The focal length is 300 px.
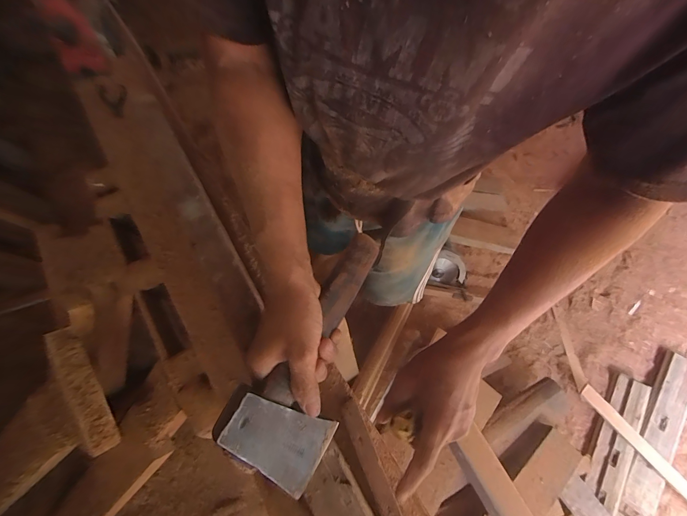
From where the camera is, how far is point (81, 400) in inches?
17.18

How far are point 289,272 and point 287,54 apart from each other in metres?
0.184

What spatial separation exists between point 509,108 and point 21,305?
58.53 inches

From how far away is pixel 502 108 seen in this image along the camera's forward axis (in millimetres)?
222

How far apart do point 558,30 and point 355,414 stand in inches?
16.48

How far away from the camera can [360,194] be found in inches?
17.64

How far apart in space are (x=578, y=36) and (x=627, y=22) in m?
0.021

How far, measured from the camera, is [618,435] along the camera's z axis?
1004 mm

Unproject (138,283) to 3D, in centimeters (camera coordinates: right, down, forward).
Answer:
(-35.0, 4.4, 51.2)

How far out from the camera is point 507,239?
1452 mm

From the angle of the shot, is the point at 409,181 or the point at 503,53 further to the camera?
the point at 409,181

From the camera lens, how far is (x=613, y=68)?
0.605ft

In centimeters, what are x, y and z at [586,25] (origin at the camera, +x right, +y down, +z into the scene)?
(13.3, -12.7, 16.4)

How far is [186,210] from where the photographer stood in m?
0.428

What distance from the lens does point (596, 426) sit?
3.436 feet

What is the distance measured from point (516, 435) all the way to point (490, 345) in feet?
2.732

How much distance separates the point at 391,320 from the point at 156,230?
74.6cm

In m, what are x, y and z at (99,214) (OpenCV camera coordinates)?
(-0.459, -0.082, 0.563)

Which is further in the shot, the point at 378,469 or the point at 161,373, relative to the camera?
the point at 161,373

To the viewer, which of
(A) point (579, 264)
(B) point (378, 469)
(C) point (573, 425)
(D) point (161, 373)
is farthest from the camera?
(C) point (573, 425)

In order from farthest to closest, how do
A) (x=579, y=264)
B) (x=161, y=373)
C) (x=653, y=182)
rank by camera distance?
(x=161, y=373), (x=579, y=264), (x=653, y=182)

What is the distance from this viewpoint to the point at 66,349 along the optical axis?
0.451 metres

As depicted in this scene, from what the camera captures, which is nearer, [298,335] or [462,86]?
[462,86]
